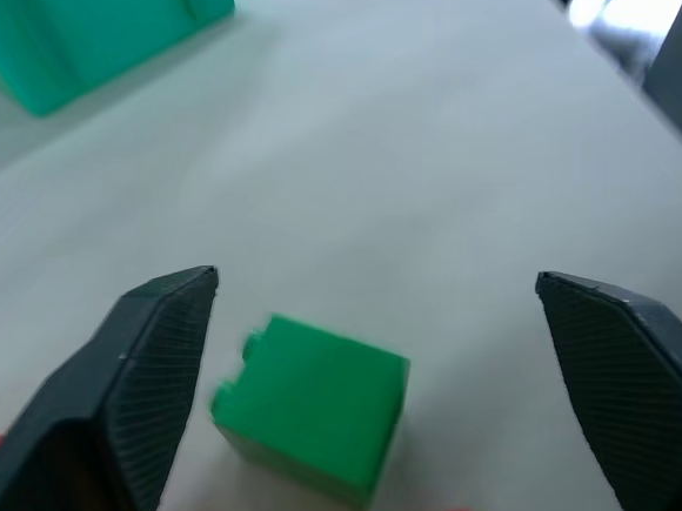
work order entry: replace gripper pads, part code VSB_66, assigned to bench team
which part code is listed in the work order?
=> the part code listed is VSB_66.
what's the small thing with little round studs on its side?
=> it's a green toy building brick lying on its side.
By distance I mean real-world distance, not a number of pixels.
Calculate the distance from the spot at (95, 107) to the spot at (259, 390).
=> About 0.229 m, straight-line.
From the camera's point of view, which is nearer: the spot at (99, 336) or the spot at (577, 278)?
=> The spot at (99, 336).
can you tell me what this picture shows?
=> a green toy brick sits on a pale surface between two dark ridged gripper fingers, with part of a teal-green object in the top left corner.
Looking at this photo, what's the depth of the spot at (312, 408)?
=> I'd say 0.107 m.
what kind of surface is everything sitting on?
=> it's a plain, smooth, pale grey or whitish surface.
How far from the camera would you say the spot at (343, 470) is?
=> Maybe 0.098 m.
